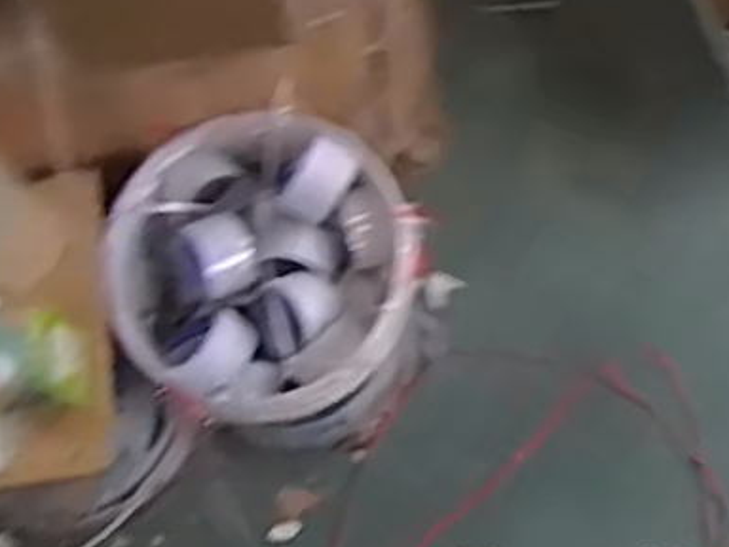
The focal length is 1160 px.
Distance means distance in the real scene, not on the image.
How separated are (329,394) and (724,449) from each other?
2.167 feet

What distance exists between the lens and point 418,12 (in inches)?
56.58

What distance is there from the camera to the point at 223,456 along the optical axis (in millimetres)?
1525

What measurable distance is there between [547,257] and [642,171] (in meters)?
0.175

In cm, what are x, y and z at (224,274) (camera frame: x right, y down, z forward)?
(-14.2, 0.1, 120.5)

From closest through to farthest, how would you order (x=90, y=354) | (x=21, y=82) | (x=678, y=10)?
(x=21, y=82) < (x=90, y=354) < (x=678, y=10)

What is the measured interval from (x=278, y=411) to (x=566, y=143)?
1.976 feet

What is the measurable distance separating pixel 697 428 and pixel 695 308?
6.43 inches

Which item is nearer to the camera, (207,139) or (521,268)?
(207,139)

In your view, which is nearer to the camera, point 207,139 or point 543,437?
point 207,139

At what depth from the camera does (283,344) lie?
116.8 cm

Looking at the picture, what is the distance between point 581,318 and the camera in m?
1.569

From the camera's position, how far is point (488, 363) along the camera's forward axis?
156.4cm

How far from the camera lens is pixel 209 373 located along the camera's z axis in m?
1.187

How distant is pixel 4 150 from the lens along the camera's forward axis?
106.8cm

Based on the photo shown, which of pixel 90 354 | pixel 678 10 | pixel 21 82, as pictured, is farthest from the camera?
pixel 678 10

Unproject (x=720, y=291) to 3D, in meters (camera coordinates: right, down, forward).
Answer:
(0.487, 0.025, 1.556)

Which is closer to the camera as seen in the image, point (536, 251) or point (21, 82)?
point (21, 82)

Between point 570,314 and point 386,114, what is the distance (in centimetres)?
36.8

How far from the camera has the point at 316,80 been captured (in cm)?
121.9

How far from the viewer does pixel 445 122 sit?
1570 millimetres

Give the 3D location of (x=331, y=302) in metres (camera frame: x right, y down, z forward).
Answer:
(-0.034, 0.031, 1.218)

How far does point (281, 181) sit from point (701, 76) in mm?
652
